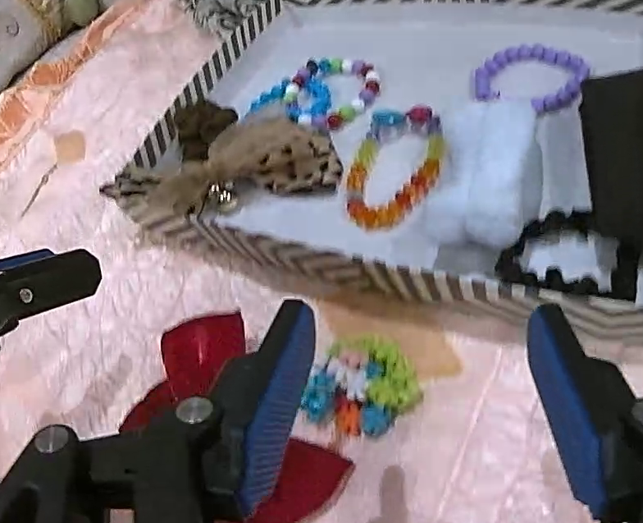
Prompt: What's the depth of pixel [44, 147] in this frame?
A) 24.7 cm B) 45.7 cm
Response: B) 45.7 cm

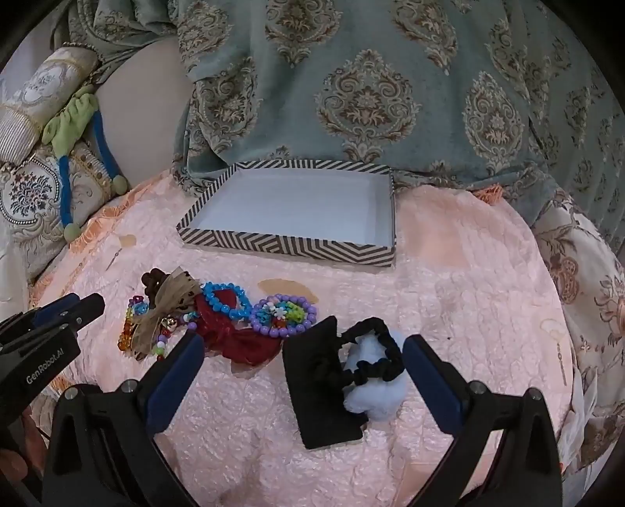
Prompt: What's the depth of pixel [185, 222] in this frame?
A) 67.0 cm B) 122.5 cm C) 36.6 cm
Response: C) 36.6 cm

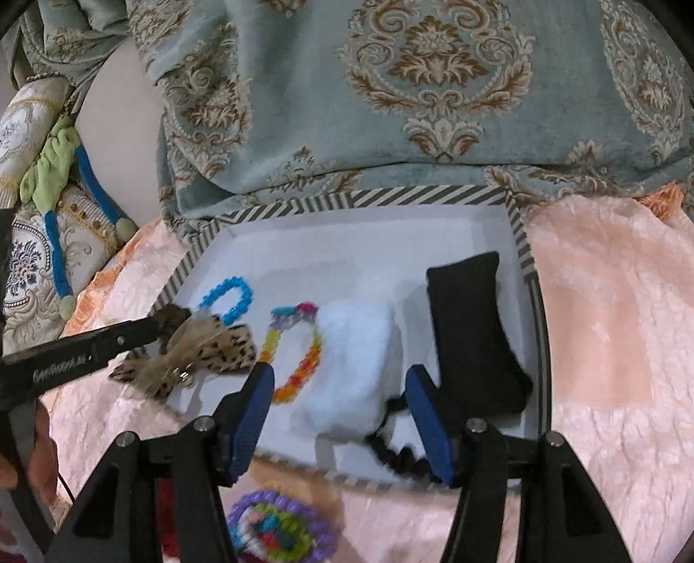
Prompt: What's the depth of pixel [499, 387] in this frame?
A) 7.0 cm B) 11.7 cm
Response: B) 11.7 cm

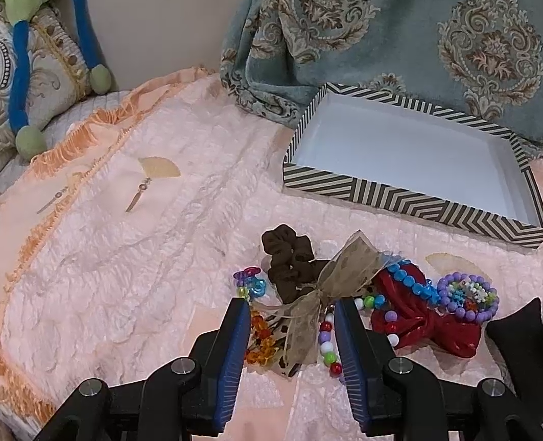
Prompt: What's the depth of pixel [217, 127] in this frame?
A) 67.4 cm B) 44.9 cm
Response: B) 44.9 cm

